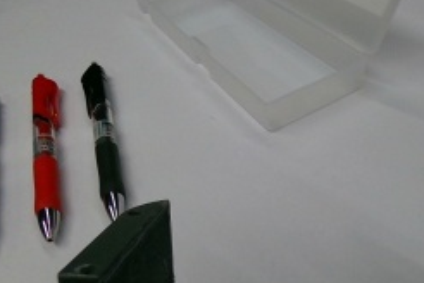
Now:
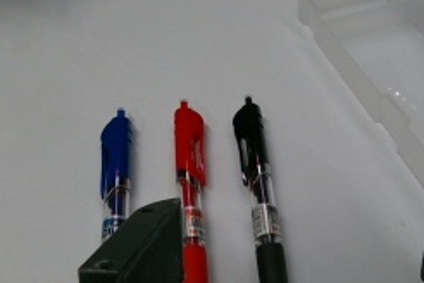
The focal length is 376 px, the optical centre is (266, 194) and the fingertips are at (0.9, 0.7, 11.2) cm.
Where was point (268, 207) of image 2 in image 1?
[104, 123]
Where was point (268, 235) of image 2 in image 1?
[102, 138]
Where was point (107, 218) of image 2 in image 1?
out of view
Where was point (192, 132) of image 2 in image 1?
[46, 92]
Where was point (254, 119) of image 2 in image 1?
[97, 74]
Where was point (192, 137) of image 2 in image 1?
[47, 95]
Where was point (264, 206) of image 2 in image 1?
[101, 122]
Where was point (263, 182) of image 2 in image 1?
[102, 110]
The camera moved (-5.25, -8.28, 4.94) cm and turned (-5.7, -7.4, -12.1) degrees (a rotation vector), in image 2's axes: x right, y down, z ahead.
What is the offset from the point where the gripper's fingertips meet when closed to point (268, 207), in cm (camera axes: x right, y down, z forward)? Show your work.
Same point in image 1: (104, 123)
Lens distortion: small
Without the rotation = (104, 123) rotated by (5.7, 7.4, 12.1) degrees = (177, 60)
Shift in y = 60 - 207 = -147 px
Pixels from centre = 60 - 194 = -134 px
Depth = (focal length · move down - pixels from centre · move ahead) / shift = (376 · (-8.28) - (-134) · 4.94) / (-147) = (-3113.28 - (-661.96)) / (-147) = -2451.32 / (-147) = 16.7 cm
Right of the camera = (x - centre x) · depth / focal length = (268 - 266) · 16.7 / 376 = 0.1 cm
Down from the camera = (y - centre y) · depth / focal length = (207 - 194) · 16.7 / 376 = 0.6 cm
Offset = (right, down, depth) - fingertips = (0.1, 0.6, 16.7) - (0.9, 0.7, 11.2) = (-0.8, -0.1, 5.5) cm
Between the fingers? no
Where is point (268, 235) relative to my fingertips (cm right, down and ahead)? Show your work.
Same point in image 1: (102, 138)
Lens distortion: small
Without the rotation = (102, 138) rotated by (5.7, 7.4, 12.1) degrees = (172, 75)
Shift in y = 75 - 235 = -160 px
Pixels from centre = 75 - 194 = -119 px
Depth = (focal length · move down - pixels from centre · move ahead) / shift = (376 · (-8.28) - (-119) · 4.94) / (-160) = (-3113.28 - (-587.86)) / (-160) = -2525.42 / (-160) = 15.8 cm
Right of the camera = (x - centre x) · depth / focal length = (268 - 266) · 15.8 / 376 = 0.1 cm
Down from the camera = (y - centre y) · depth / focal length = (235 - 194) · 15.8 / 376 = 1.7 cm
Offset = (right, down, depth) - fingertips = (0.1, 1.7, 15.8) - (0.9, 0.7, 11.2) = (-0.8, 1.0, 4.6) cm
Between the fingers? no
